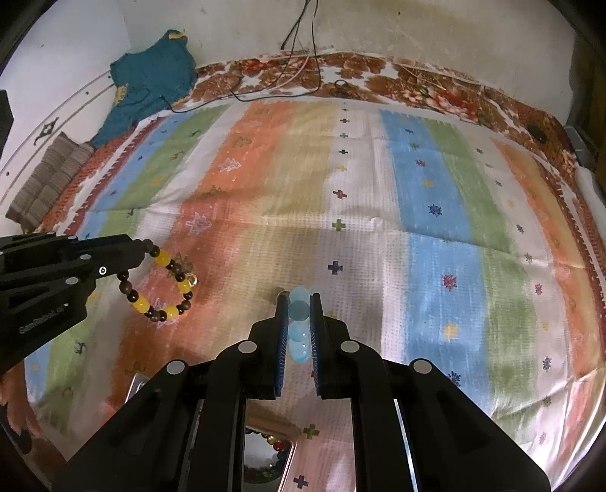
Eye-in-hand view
Is the distance from the camera to point <355, 338> greater than the distance to point <478, 147>?
a. Yes b. No
b
Of point <412, 357> and point <204, 181>, which has the smaller depth?
a. point <412, 357> b. point <204, 181>
a
Estimate how far from the lens point <266, 172> is.
a. 26.8 inches b. 52.0 inches c. 13.8 inches
c
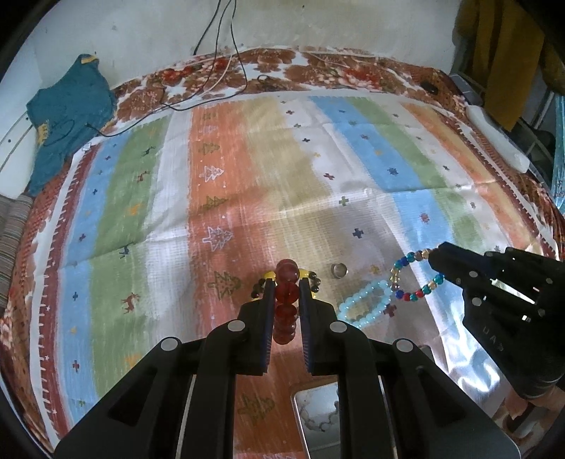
Is the distance from the camera to point <145, 168> greater than the distance to point <418, 248>?
a. No b. Yes
b
Of point <322, 409> and point <148, 255>, which has the smaller depth?
a. point <322, 409> b. point <148, 255>
a
Estimate how far from the lens point <388, 131> is.
a. 105.0 inches b. 18.1 inches c. 32.5 inches d. 58.4 inches
b
